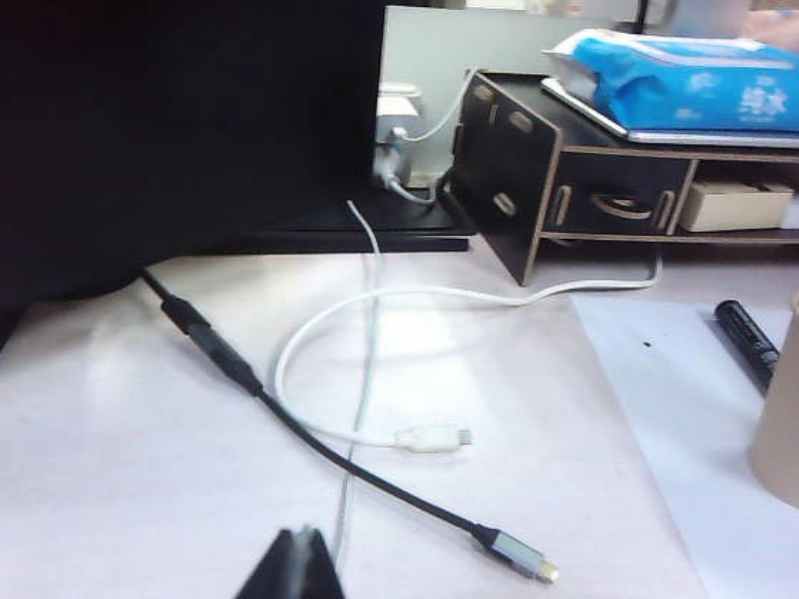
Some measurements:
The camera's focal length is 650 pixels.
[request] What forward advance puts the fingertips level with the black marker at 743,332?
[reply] 0.31 m
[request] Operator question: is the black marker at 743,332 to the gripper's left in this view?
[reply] no
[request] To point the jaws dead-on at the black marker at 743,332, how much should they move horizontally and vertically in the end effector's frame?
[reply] 0.26 m right / 0.16 m down
